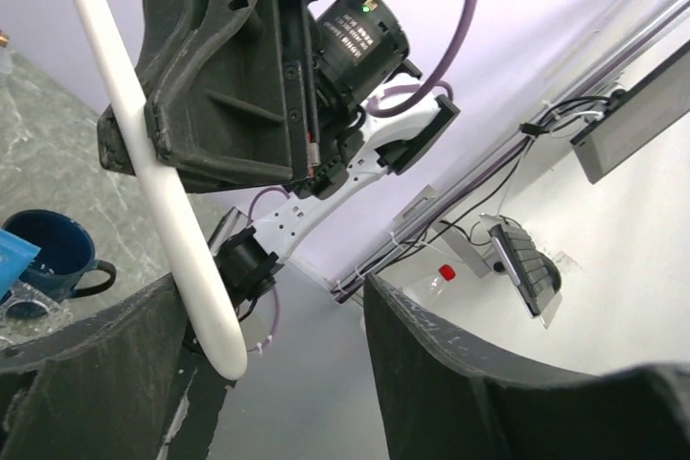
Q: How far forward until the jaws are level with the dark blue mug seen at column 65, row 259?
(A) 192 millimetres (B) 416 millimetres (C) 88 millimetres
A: (A)
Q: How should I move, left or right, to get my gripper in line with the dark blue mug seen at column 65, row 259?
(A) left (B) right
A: (A)
